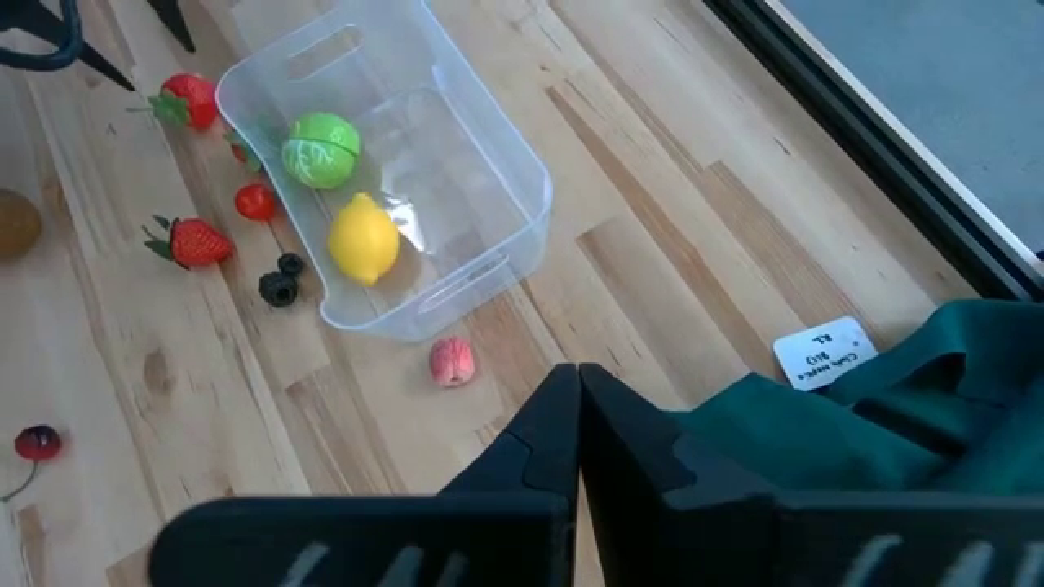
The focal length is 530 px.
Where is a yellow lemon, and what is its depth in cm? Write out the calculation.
Position in the image: (362, 243)
Edge pixels: (338, 216), (390, 268)
Apparent size = sqrt((390 - 338)^2 + (268 - 216)^2) = 74 px
True size: about 4.6 cm
Depth = focal length * true size / apparent size = 530 * 4.6 / 74 = 32.9 cm
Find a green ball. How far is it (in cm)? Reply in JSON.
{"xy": [322, 150], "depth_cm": 36.4}
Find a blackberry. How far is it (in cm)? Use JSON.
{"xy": [286, 278], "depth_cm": 36.3}
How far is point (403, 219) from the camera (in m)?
0.379
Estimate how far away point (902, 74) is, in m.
1.267
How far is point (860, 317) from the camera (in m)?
0.329
